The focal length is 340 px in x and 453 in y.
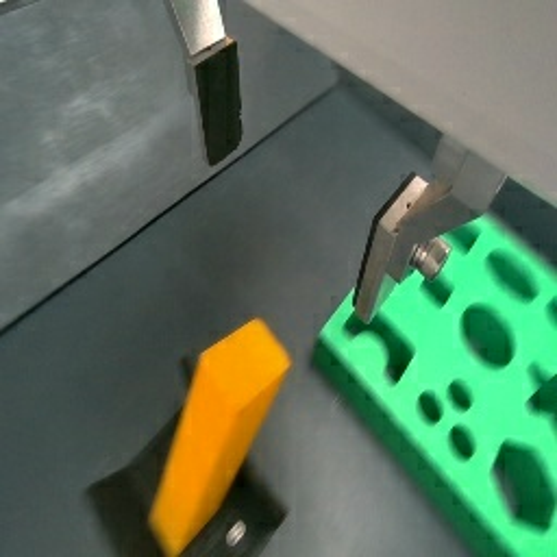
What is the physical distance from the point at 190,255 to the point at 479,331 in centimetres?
33.4

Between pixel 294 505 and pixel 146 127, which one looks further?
pixel 146 127

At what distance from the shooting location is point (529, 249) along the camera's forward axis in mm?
445

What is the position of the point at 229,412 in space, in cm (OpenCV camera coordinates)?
(-2.2, 5.2, 17.7)

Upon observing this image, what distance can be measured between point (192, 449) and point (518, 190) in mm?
464

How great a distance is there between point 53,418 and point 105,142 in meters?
0.227

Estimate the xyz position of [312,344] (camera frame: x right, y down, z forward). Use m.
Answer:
(0.044, 0.054, 0.371)

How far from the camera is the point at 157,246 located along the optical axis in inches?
16.12

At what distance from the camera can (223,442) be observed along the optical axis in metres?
0.188

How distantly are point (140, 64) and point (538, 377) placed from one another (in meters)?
0.498

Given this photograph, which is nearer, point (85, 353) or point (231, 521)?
point (231, 521)

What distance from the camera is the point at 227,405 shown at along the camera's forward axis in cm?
17.7

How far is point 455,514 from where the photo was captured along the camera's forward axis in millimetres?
290

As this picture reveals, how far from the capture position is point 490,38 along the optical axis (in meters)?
0.062

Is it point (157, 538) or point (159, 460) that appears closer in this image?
point (157, 538)

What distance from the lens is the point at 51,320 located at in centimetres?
36.0

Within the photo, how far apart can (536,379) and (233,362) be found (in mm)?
314

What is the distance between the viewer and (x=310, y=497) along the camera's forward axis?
0.308 m

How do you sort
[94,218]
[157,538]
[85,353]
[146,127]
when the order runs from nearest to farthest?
1. [157,538]
2. [85,353]
3. [94,218]
4. [146,127]

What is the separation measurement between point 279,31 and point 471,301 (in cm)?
38.1

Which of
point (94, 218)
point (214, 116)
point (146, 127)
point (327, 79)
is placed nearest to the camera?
point (214, 116)

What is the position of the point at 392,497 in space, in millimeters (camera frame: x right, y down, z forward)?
(112, 152, 313)

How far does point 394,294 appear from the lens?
345 millimetres
